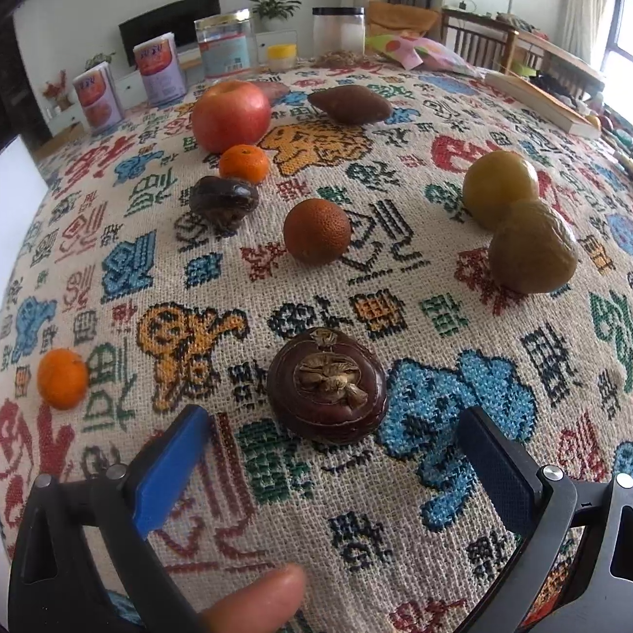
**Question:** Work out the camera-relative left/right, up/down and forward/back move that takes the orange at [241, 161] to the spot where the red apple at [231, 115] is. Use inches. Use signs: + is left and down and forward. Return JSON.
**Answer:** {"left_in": 0.7, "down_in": -2.0, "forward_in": 0.4}

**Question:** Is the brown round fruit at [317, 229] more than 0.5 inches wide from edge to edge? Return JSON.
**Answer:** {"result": true}

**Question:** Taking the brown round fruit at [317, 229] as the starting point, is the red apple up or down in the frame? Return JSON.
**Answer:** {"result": "up"}

